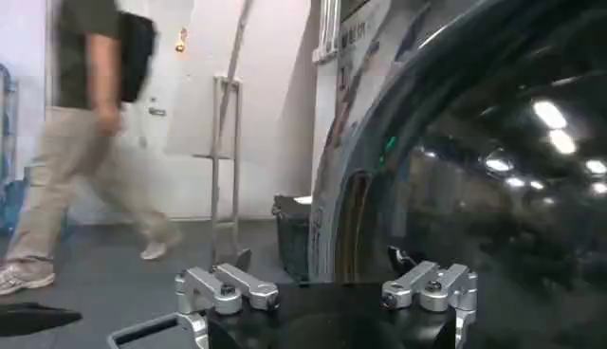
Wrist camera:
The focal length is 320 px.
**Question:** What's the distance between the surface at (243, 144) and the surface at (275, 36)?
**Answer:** 1.8 feet.

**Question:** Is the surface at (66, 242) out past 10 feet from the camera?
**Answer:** No.

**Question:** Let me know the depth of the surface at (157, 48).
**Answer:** 9.8 feet.

